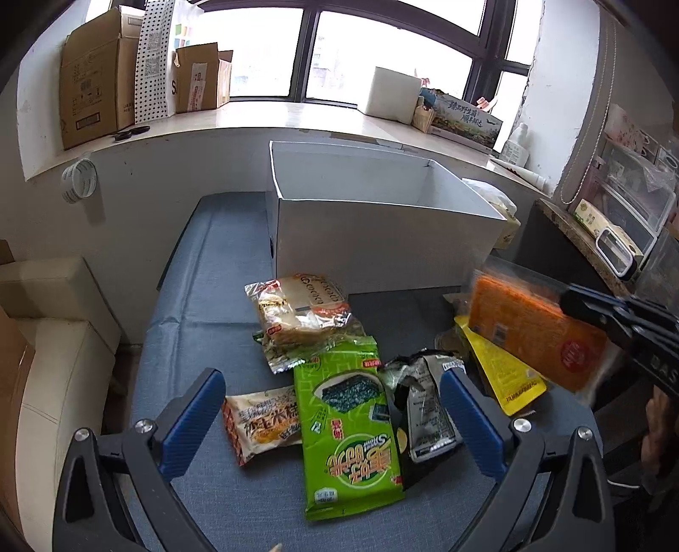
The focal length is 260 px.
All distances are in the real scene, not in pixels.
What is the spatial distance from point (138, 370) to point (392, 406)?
0.244 metres

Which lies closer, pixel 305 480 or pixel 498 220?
pixel 305 480

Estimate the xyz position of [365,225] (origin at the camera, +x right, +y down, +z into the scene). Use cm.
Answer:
(2.9, -6.4, 23.8)

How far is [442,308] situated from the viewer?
320 mm

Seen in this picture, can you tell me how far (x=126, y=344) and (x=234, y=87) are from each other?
1.022 metres

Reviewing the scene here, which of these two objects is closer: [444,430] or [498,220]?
[444,430]

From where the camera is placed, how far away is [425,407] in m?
0.176

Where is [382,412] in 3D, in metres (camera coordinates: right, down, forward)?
(0.037, 0.091, 0.184)

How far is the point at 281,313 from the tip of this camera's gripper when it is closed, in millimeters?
89

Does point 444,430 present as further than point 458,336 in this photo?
No

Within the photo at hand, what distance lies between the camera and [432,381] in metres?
0.191

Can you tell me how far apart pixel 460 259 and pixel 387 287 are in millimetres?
106

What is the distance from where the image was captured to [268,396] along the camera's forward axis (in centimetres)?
19.3

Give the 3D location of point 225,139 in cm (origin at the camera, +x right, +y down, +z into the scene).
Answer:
(-19.0, -27.0, 37.0)

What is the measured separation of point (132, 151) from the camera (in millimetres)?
324

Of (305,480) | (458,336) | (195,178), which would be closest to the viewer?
(305,480)

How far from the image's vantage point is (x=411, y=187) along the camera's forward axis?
1.449ft

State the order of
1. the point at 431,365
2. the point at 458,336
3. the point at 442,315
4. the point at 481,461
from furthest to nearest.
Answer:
the point at 442,315, the point at 458,336, the point at 431,365, the point at 481,461

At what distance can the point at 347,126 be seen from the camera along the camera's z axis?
0.460 m

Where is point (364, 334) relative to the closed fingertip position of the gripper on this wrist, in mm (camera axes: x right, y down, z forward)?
(25, -1, 89)

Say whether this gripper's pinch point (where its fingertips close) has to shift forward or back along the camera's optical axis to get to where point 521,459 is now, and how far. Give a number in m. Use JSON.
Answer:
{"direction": "back", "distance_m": 0.083}

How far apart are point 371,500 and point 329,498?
0.034 meters

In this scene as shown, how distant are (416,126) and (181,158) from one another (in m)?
0.698

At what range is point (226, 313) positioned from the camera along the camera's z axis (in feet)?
0.850

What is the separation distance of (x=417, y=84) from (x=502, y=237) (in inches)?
23.07

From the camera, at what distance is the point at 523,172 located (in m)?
0.591

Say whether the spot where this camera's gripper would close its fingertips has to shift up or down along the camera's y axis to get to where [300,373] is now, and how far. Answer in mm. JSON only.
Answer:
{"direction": "down", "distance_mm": 24}
